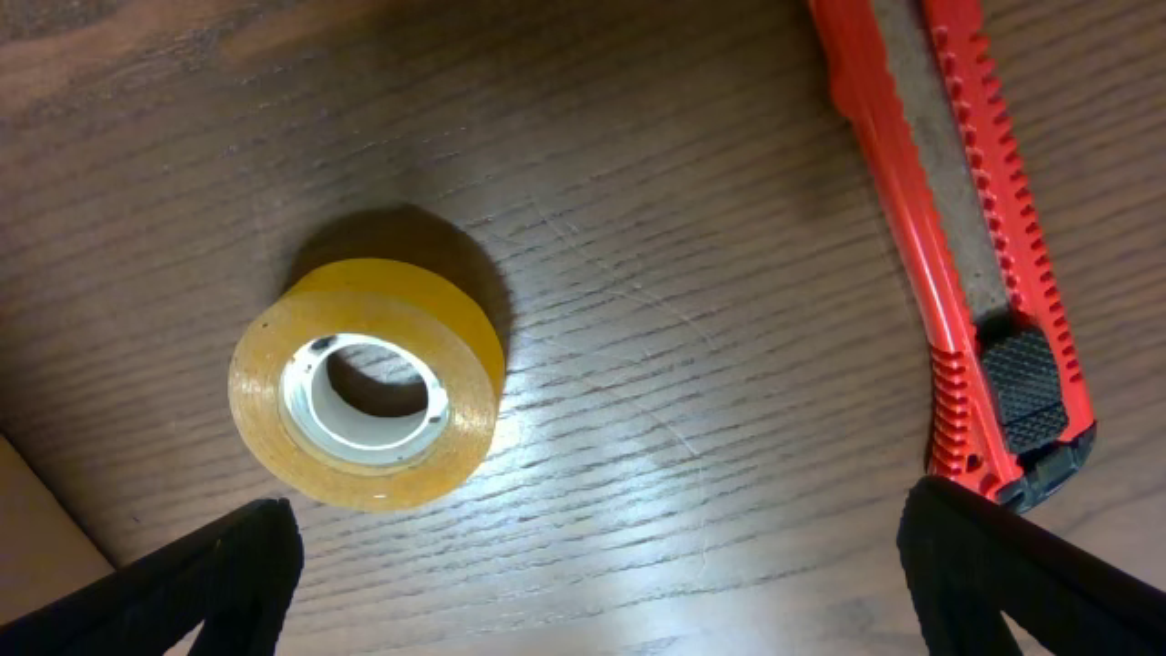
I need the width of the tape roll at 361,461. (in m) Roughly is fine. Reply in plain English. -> The physical width of the tape roll at 361,461 comes out to 0.05 meters.
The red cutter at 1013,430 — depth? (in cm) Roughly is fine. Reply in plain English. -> The red cutter at 1013,430 has a depth from the camera of 13 centimeters.
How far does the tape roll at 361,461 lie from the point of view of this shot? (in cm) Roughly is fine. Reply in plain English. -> In this image, the depth of the tape roll at 361,461 is roughly 13 centimeters.
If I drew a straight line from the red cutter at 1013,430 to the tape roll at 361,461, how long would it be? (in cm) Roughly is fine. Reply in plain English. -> Straight-line distance, the red cutter at 1013,430 to the tape roll at 361,461: 15 centimeters.
